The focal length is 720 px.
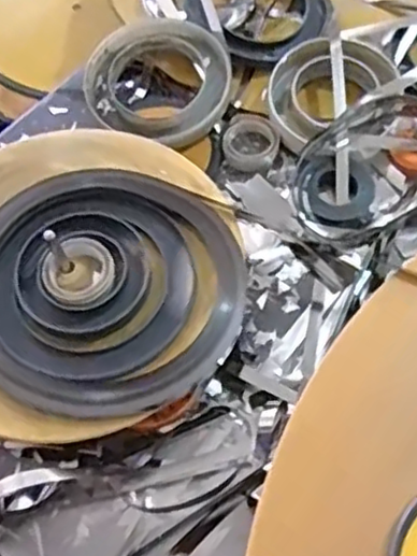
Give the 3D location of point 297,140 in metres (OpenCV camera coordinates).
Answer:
(0.090, -0.139, 0.721)

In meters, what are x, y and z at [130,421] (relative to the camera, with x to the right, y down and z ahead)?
(-0.059, 0.110, 0.551)

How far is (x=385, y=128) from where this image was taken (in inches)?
27.72

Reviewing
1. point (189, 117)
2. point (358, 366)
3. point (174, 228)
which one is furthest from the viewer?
point (189, 117)

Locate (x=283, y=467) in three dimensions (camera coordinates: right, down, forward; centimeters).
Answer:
(5.5, 13.8, 51.9)

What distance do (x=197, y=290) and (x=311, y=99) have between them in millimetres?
288

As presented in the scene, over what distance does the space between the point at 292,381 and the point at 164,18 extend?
40.5cm

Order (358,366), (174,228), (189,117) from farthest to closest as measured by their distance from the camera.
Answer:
(189,117), (174,228), (358,366)

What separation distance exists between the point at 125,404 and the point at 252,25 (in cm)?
45.3

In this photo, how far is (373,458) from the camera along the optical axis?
1.709 feet

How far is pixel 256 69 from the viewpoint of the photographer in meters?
0.766

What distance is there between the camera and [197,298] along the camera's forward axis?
0.584 metres

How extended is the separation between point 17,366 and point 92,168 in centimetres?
19.7

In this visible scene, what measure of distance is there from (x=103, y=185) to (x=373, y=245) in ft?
0.827

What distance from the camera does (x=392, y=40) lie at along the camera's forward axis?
2.507 ft

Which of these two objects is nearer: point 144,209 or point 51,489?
point 51,489

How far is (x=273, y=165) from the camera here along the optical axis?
715 mm

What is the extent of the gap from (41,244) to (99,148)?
0.112 meters

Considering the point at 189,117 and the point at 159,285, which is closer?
the point at 159,285

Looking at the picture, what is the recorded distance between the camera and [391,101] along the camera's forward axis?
70.0 centimetres

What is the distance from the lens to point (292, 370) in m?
0.614

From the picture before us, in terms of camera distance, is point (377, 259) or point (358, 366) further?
point (377, 259)

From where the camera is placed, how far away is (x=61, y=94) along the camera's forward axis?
0.773 metres
